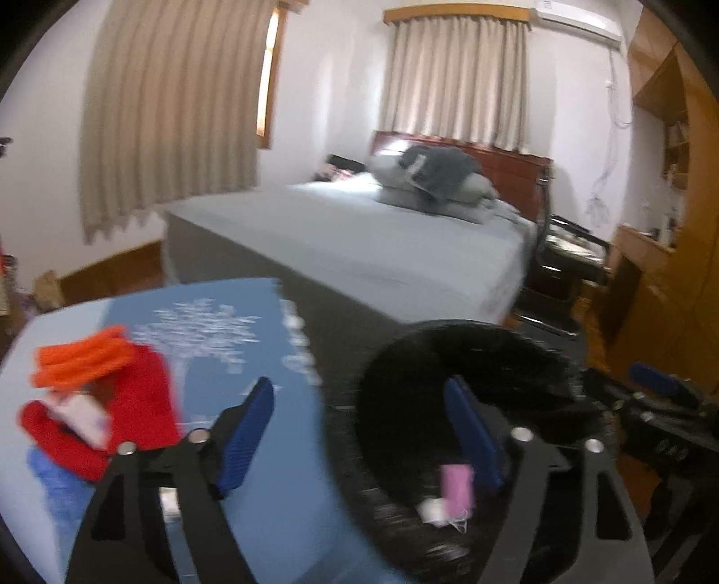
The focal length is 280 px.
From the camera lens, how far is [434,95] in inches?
75.84

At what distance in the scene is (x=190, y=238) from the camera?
1136 millimetres

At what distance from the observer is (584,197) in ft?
5.155

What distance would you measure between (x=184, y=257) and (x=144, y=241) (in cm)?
82.3

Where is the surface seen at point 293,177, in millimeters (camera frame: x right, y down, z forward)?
(-676, -1323, 2548)

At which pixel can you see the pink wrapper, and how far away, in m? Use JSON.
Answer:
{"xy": [456, 488], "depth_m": 0.306}

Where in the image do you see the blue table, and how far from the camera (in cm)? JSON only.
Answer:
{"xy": [269, 449], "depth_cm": 20.7}

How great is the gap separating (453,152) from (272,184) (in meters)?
1.787

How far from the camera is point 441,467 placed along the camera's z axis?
337 millimetres

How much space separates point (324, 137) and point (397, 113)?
2.831 ft

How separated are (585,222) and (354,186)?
2011 millimetres

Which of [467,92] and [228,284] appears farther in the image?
[467,92]

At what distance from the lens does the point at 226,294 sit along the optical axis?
41.6 centimetres

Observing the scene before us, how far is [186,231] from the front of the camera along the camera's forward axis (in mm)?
1147

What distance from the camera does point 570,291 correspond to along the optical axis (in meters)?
1.559

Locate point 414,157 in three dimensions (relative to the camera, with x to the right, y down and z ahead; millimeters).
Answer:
(310, -842, 1370)

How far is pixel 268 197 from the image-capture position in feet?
4.631

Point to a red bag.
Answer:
(130,404)

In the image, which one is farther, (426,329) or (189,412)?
(426,329)
